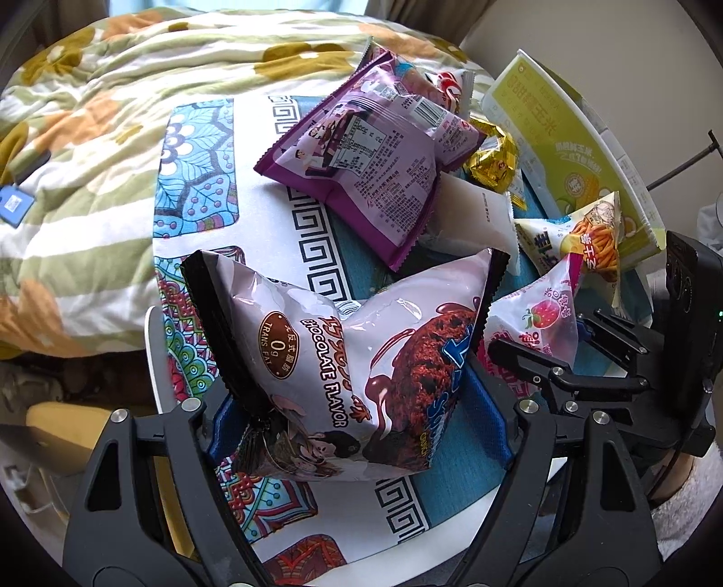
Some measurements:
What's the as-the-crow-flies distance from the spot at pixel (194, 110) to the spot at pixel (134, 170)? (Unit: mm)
Straight line: 275mm.
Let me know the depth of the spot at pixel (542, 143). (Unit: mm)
Approximately 254mm.
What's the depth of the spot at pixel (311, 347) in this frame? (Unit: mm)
Estimated at 69mm.
